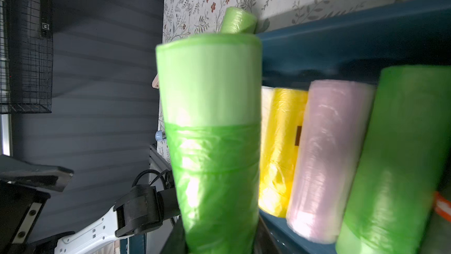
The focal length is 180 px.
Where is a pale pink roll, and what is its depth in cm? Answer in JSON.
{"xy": [340, 100], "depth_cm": 13.6}
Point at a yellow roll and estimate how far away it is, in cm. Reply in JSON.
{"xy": [288, 99], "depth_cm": 17.9}
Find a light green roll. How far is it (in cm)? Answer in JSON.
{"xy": [239, 21], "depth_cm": 23.8}
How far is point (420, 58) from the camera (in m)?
0.128
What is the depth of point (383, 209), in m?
0.121
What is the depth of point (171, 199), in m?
0.409
